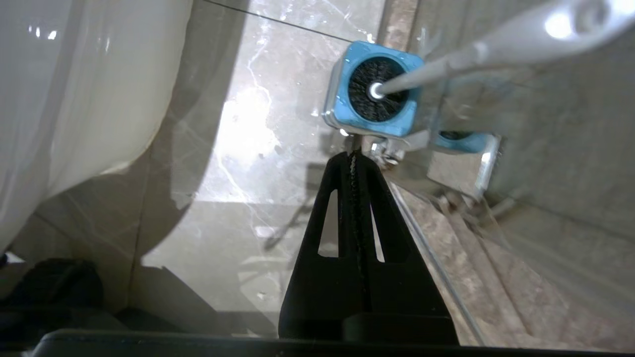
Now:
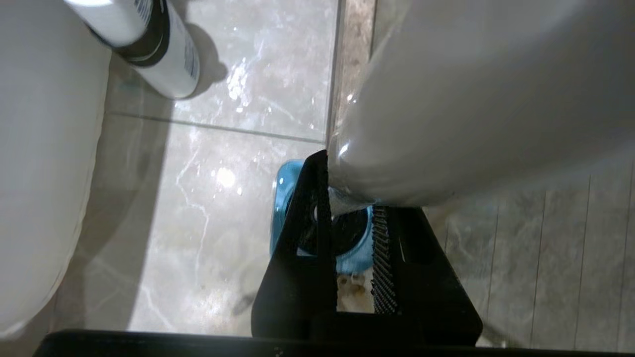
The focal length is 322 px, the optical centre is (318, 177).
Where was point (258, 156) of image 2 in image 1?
[316, 52]
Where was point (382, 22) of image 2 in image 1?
out of view
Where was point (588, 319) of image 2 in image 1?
[573, 228]
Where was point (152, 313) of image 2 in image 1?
[221, 170]
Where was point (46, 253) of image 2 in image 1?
[151, 106]
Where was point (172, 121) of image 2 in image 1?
[249, 12]
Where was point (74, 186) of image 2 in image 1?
[171, 57]
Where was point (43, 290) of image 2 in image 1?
[145, 139]
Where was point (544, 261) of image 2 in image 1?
[547, 176]
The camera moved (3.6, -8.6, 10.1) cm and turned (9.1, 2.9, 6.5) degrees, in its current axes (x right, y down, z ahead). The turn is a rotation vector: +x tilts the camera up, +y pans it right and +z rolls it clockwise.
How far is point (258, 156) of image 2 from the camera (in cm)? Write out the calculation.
Same point in image 1: (316, 52)
Lens distortion: small
Without the rotation = (316, 52) rotated by (-9.1, -2.9, -6.5) degrees = (289, 109)
Disparity in y = 109 - 156 = -47 px
Pixels from centre = 109 - 177 = -68 px
Depth = (focal length · move down - pixels from centre · move ahead) / disparity = (322 · (-8.6) - (-68) · 10.1) / (-47) = (-2769.2 - (-686.8)) / (-47) = -2082.4 / (-47) = 44.3 cm
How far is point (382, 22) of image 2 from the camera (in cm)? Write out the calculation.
Same point in image 1: out of view, so can't triangulate
Estimated depth ≈ 44.3 cm
